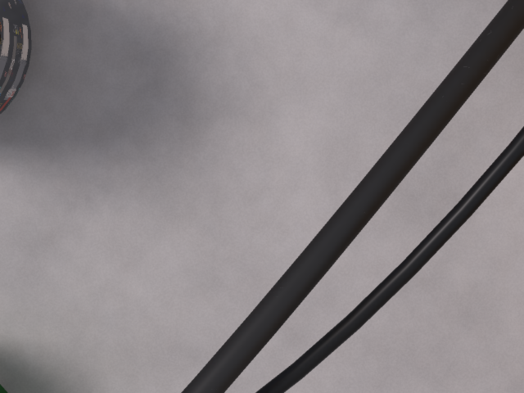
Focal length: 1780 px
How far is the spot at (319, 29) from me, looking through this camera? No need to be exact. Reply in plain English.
In camera coordinates, the spot at (319, 29) has a depth of 761 millimeters.
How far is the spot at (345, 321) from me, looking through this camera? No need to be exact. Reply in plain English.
In camera coordinates, the spot at (345, 321) has a depth of 567 millimeters.
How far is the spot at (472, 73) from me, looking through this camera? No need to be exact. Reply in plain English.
In camera coordinates, the spot at (472, 73) has a depth of 590 millimeters.
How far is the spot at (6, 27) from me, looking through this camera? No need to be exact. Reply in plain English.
In camera coordinates, the spot at (6, 27) has a depth of 681 millimeters.
